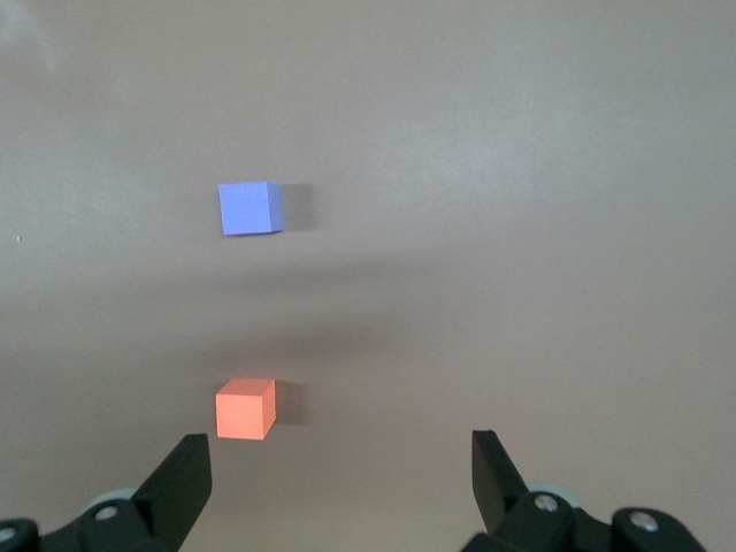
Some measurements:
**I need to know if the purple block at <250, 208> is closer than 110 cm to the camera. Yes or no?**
Yes

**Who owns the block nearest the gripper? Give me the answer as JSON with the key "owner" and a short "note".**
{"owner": null, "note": "The photo can't show who owns the block."}

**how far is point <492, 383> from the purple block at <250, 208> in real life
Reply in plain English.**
approx 39.2 cm

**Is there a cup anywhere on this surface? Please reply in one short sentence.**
No, there is no cup in view.

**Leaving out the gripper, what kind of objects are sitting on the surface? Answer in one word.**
Blocks

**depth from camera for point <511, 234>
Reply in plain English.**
It's about 57.2 cm away.

